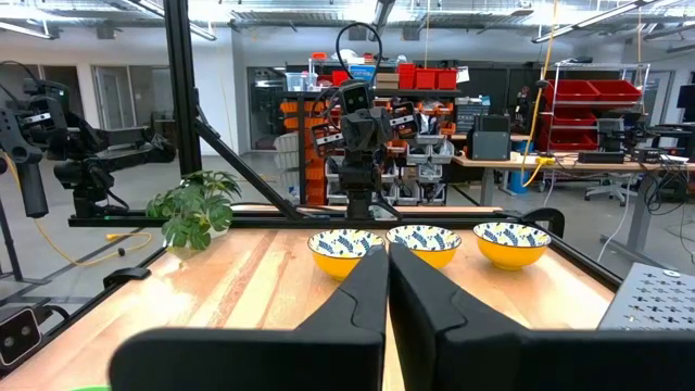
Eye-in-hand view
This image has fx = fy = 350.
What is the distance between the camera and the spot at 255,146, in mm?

5480 millimeters

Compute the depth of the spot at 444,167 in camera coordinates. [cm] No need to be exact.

234 centimeters

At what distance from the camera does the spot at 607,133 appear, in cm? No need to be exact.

357 centimeters

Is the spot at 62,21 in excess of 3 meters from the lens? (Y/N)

Y

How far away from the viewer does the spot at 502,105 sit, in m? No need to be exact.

4.37 meters

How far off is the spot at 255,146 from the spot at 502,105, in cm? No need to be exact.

356 centimeters

